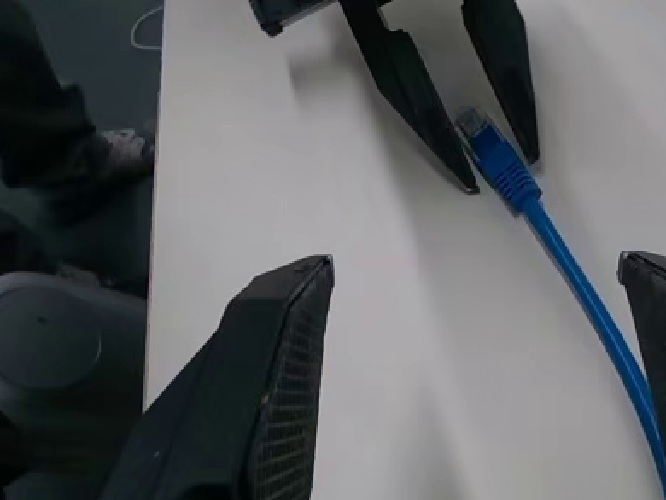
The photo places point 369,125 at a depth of 0.234m.
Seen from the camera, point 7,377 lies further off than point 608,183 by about 0.115m.
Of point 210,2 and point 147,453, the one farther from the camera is point 210,2.
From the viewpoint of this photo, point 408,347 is 0.191m away.
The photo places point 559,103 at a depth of 0.227m.
